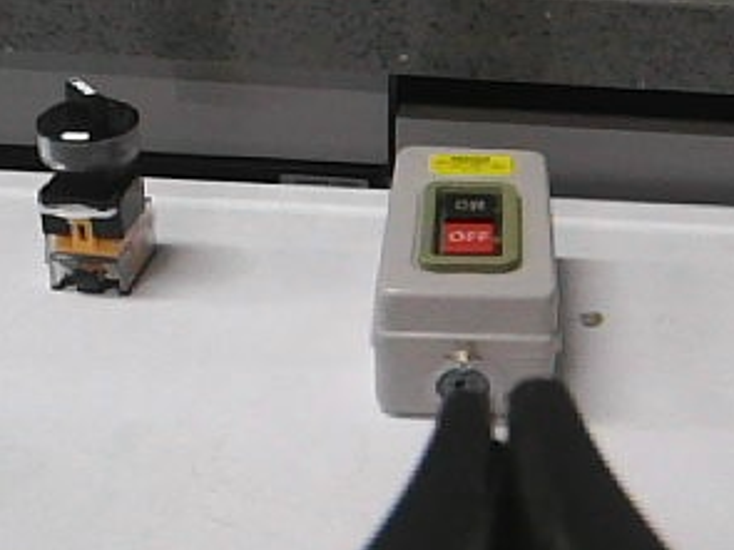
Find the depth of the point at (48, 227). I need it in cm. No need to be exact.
approx. 45 cm
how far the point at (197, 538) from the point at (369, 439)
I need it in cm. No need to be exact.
approx. 6 cm
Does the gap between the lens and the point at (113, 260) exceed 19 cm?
yes
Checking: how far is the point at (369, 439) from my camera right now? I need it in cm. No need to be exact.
approx. 40 cm
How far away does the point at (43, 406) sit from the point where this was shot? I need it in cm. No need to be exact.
approx. 41 cm
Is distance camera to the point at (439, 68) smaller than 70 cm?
yes
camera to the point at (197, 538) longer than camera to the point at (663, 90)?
no
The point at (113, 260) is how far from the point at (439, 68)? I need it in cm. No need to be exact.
approx. 15 cm
